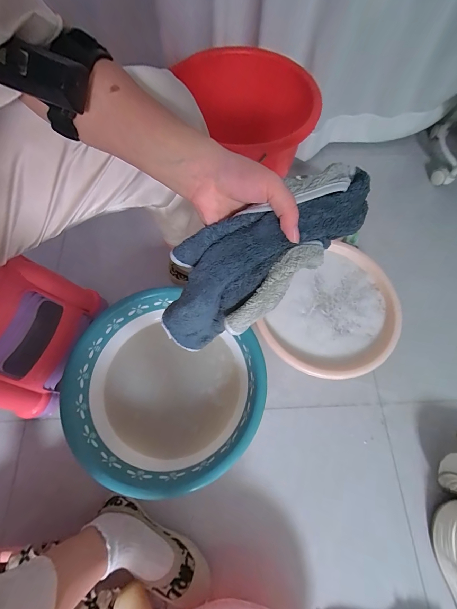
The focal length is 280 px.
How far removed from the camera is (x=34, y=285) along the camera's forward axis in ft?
1.595

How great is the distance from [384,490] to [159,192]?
70.0 cm

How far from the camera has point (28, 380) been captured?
520 millimetres

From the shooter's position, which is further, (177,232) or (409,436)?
(409,436)

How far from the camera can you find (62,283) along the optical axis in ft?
1.827

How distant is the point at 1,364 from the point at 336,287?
2.215 feet

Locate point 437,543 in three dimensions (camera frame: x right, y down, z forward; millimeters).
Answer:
(396, 451, 521)

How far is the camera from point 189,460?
532 millimetres

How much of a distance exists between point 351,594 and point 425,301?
878 mm

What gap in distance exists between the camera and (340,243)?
2.167 ft

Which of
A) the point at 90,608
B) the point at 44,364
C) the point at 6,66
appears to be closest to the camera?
the point at 6,66

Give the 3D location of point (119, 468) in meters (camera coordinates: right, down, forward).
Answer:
(-0.189, 0.283, 0.476)

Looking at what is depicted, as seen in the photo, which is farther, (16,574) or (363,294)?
(363,294)

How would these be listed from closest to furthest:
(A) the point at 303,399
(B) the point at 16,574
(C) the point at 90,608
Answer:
1. (B) the point at 16,574
2. (C) the point at 90,608
3. (A) the point at 303,399

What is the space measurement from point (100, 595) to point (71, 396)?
29.9cm

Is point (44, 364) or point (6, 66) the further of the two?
point (44, 364)

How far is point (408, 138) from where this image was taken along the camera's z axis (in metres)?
0.889

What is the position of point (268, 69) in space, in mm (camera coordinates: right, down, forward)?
(84, -495, 578)

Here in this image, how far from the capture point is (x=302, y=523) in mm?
561

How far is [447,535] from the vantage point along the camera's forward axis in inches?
20.20

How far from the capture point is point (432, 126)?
2.906ft

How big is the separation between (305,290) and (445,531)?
0.525m

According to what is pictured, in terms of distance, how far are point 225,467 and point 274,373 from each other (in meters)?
0.237
